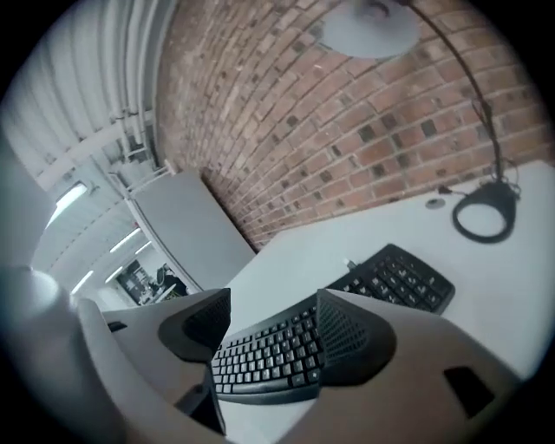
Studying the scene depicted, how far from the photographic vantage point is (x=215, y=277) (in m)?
0.886

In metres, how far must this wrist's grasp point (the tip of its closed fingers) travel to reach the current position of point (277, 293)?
0.299

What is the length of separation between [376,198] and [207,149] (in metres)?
1.030

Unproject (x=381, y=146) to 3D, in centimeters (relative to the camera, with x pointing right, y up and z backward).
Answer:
(33.1, 23.9, -30.8)

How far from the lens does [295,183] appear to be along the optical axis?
58.4 cm

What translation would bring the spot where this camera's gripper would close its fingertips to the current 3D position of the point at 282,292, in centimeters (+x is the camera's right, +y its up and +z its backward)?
(2.9, -14.8, -24.9)

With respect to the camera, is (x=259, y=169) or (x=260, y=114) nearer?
(x=260, y=114)

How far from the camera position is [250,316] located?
1.096 feet

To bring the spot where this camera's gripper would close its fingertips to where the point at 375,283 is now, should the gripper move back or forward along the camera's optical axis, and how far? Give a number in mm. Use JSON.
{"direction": "forward", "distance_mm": 64}

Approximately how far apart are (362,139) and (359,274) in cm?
40.3

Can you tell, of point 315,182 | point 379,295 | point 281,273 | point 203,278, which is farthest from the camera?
point 203,278

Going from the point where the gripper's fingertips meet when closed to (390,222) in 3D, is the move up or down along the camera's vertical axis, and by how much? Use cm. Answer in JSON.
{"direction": "up", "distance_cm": 5.6}

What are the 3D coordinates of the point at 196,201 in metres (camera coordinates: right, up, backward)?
(-0.600, 0.169, -0.915)

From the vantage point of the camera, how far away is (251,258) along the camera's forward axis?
1093mm

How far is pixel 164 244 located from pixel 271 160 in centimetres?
86.2

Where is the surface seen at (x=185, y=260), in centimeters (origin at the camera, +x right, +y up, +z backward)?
(-61.8, -25.5, -78.8)

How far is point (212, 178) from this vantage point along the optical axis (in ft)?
3.235

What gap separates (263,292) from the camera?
404mm

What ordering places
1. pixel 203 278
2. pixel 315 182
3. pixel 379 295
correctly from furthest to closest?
pixel 203 278 > pixel 315 182 > pixel 379 295

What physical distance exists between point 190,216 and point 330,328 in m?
1.043

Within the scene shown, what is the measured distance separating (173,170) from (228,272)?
1.326 metres

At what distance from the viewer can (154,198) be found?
73.2cm

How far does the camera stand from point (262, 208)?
0.831 metres

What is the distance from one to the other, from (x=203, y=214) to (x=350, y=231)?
96.3 cm

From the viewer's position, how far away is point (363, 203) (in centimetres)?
44.4

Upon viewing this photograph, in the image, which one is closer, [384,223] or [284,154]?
[384,223]

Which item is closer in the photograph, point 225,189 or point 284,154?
point 284,154
